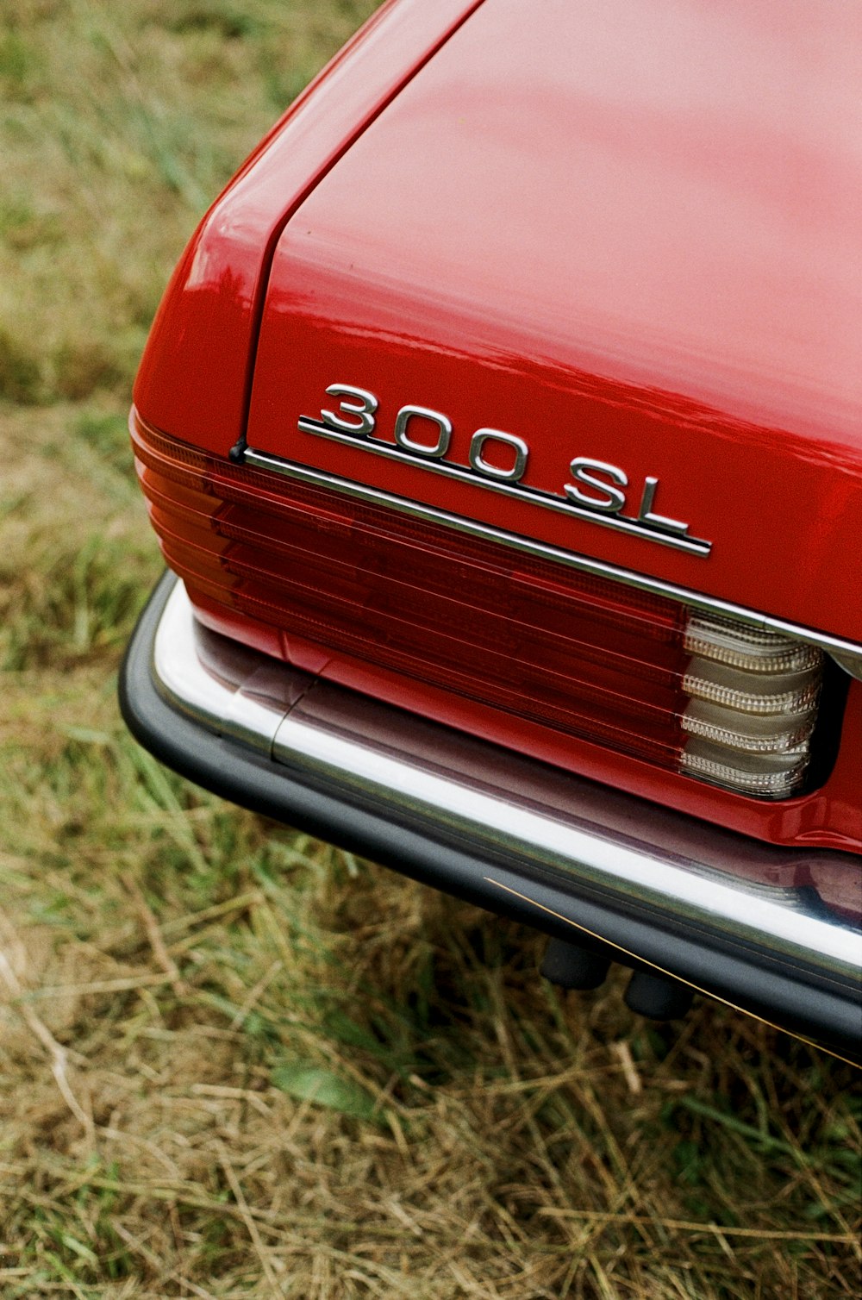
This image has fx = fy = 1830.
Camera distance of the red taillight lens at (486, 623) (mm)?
975 mm
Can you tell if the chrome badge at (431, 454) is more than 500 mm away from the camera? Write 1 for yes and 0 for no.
1
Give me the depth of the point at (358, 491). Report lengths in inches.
37.2 in
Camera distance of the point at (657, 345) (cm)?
88.1 cm
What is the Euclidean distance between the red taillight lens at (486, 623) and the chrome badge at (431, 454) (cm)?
10.5 cm
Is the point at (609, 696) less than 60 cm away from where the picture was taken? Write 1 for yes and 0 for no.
0
